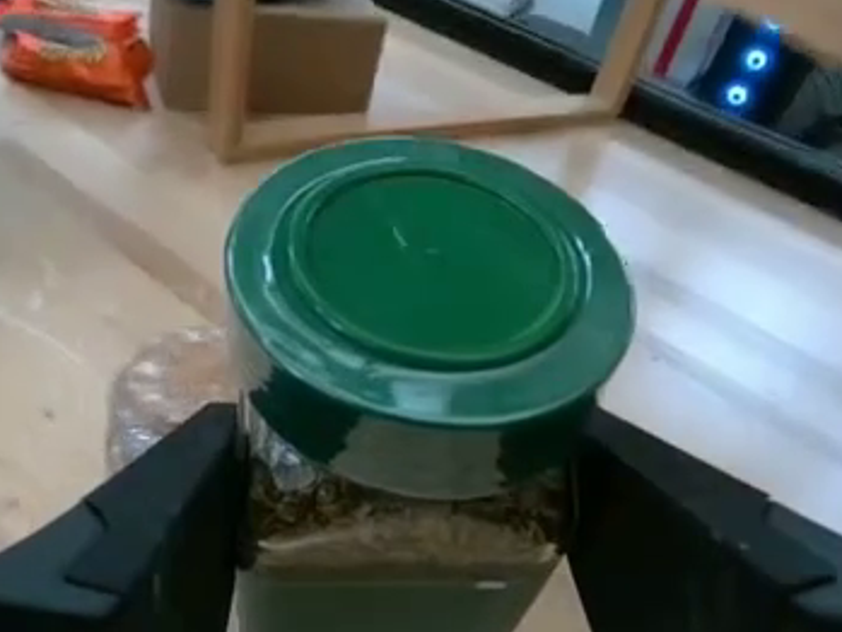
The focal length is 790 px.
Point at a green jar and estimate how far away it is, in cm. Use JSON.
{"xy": [428, 288], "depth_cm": 8.2}
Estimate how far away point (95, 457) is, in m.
0.219
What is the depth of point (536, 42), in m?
0.493
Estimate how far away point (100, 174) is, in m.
0.328
